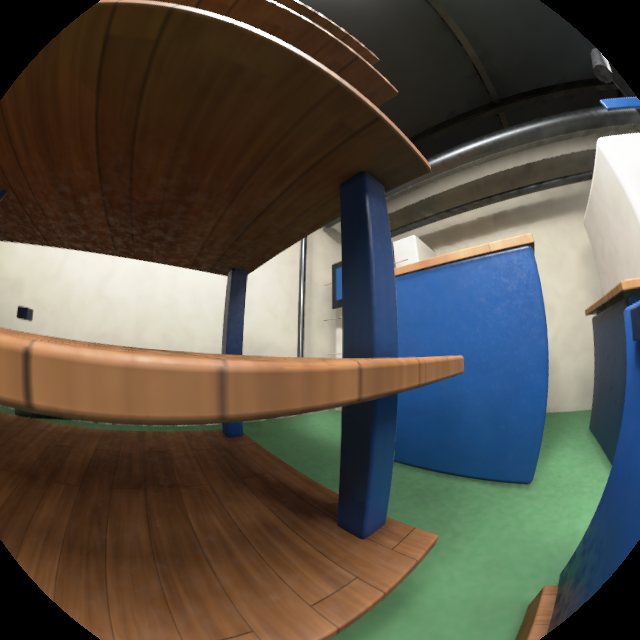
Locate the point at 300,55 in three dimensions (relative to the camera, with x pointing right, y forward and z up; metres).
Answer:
(-0.034, 0.217, 0.463)

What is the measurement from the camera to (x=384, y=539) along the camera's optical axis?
38.0 cm

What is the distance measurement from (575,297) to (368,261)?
3.381 m

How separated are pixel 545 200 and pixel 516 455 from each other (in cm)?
346.6

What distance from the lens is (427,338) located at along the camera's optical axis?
1.498 metres

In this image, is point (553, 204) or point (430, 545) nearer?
point (430, 545)

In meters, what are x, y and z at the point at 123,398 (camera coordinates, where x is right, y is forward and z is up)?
(-0.100, 0.084, -0.040)

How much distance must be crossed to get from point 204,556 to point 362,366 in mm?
566

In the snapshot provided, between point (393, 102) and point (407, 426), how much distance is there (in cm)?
387.8

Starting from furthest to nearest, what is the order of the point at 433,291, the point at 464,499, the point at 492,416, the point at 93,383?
the point at 433,291 > the point at 492,416 > the point at 464,499 > the point at 93,383

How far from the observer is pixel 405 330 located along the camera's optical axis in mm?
1643

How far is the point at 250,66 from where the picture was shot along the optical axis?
22.7 centimetres

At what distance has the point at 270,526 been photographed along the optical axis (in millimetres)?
439

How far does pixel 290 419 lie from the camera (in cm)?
292.5

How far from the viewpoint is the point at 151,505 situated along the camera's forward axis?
39.5cm

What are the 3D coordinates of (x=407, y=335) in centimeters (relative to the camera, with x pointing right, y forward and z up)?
(63.9, 162.5, -11.3)

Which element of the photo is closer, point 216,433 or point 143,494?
point 143,494

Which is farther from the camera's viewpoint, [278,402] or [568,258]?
[568,258]

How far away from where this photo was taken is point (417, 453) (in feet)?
4.592

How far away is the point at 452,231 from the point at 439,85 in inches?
92.10

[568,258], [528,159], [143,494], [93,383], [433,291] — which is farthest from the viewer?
[528,159]

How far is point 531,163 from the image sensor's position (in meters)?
1.982

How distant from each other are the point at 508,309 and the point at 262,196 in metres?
1.411
